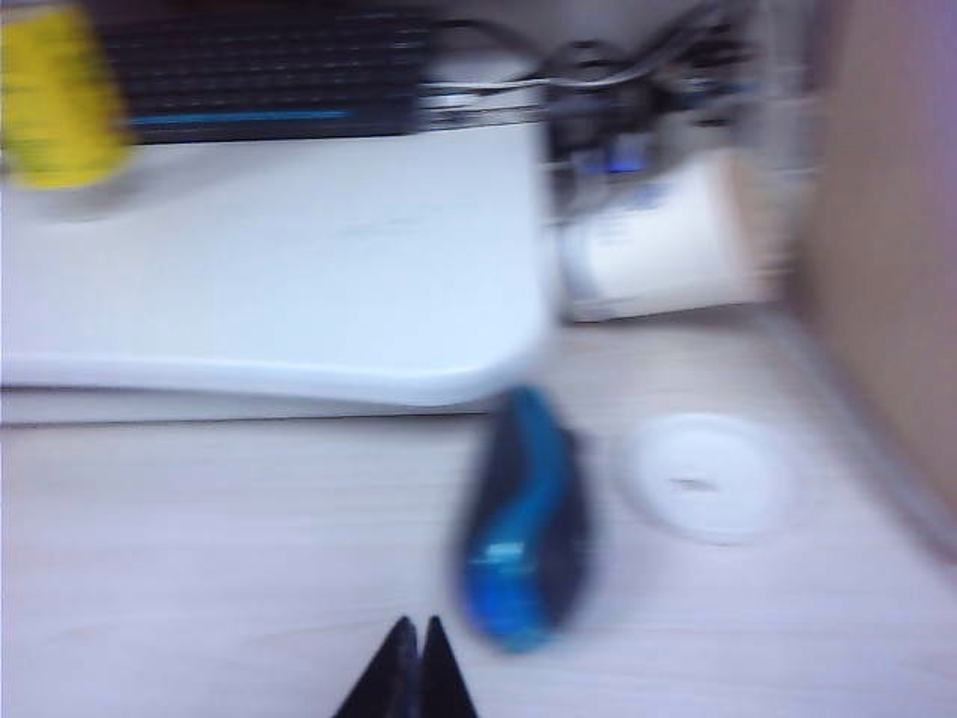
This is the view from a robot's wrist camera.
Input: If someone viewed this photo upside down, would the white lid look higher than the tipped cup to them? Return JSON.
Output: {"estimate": "yes"}
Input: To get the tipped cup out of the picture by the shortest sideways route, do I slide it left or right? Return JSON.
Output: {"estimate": "right"}
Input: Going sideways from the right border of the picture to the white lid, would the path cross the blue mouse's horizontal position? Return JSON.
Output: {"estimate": "no"}
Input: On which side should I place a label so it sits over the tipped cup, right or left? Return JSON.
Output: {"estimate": "right"}
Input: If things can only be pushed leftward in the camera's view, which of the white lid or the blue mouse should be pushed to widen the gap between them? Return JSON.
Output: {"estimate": "the blue mouse"}
